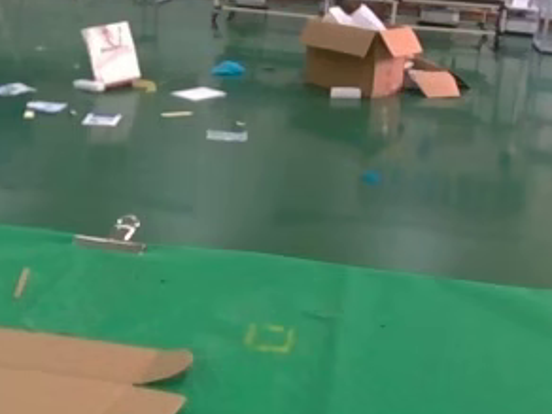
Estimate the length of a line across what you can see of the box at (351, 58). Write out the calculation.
Actual size: about 58.5 cm
Opposite edges: (307, 54), (405, 64)
Size in pixels = sqrt((405 - 307)^2 + (64 - 54)^2) = 99 px
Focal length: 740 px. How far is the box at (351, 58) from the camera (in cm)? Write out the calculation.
Distance = focal length * actual size / size in pixels = 740 * 58.5 / 99 = 437.3 cm
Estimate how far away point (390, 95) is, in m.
4.42
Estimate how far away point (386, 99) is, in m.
4.37
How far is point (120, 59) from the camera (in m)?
4.07
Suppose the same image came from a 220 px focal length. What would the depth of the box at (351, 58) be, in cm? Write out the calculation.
Distance = focal length * actual size / size in pixels = 220 * 58.5 / 99 = 130.0 cm
